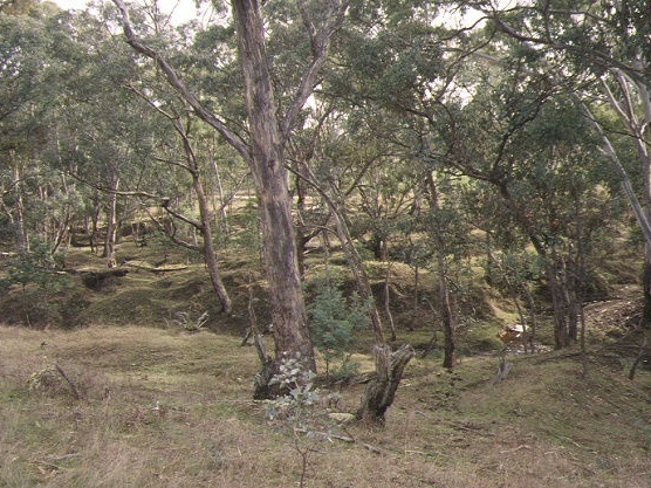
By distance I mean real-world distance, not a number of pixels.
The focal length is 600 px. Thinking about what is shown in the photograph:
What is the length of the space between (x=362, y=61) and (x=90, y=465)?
947cm

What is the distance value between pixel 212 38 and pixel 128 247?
17.9 metres

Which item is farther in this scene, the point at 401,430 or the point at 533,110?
the point at 533,110

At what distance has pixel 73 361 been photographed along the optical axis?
46.4 ft

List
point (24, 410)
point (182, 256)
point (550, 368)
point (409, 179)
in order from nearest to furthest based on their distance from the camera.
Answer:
point (24, 410) < point (550, 368) < point (409, 179) < point (182, 256)

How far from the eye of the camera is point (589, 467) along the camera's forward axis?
7123mm

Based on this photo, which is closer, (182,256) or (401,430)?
(401,430)

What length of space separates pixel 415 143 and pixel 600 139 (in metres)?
3.66

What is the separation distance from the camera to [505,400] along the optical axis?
10.7m

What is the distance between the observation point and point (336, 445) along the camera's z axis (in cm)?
676

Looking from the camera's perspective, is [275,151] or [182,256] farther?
[182,256]

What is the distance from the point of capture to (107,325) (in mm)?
20301

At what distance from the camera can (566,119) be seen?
424 inches

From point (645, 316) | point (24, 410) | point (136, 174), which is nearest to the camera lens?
point (24, 410)

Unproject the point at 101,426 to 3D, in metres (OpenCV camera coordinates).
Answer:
(-2.41, 1.96, 6.54)

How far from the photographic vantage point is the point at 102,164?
68.1 ft

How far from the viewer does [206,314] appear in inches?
792

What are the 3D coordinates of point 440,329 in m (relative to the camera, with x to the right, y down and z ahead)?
(3.46, 2.56, 18.02)

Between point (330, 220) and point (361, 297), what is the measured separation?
22.4 ft

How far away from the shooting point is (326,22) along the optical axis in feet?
37.3

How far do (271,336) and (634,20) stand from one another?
42.9 ft

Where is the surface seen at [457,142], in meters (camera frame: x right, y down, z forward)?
(2.50, -1.93, 11.37)

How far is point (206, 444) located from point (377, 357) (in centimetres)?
250
